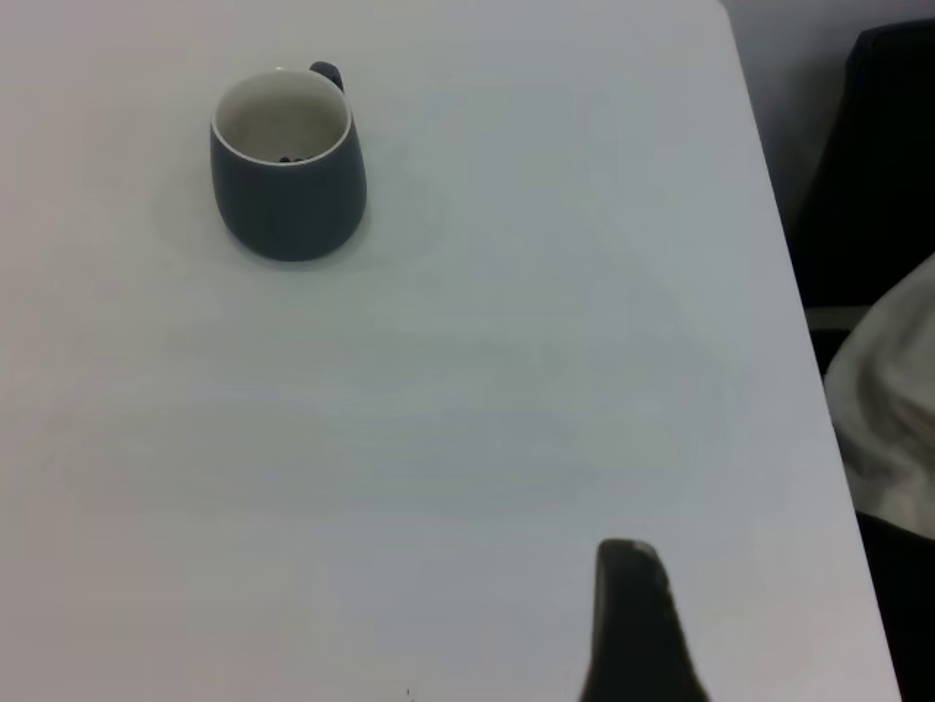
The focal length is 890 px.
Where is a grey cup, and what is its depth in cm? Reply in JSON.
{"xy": [257, 164], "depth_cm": 49.0}
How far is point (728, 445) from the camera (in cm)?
50.6
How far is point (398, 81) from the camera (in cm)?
63.6
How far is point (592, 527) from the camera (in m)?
0.48
